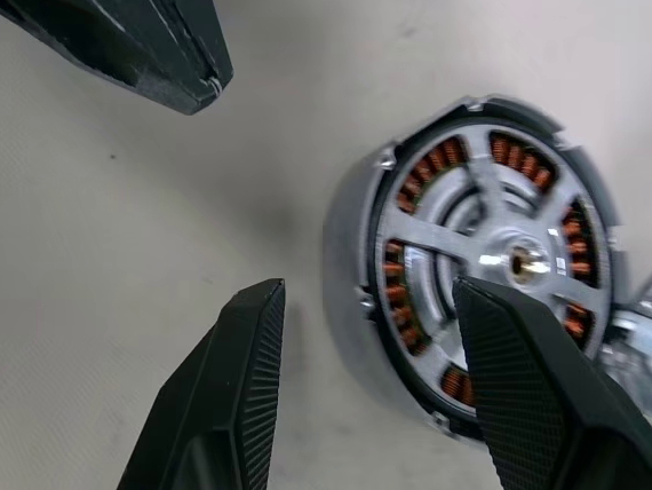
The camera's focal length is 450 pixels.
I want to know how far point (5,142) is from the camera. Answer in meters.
Point (5,142) sits about 0.104 m away.
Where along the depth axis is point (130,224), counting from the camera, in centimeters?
It's roughly 11.3 cm from the lens.
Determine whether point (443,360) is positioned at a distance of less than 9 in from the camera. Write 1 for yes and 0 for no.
1
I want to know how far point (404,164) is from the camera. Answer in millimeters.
Roughly 120 mm.
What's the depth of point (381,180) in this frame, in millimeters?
Looks like 120 mm.
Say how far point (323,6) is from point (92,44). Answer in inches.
I'd say 3.5 in.
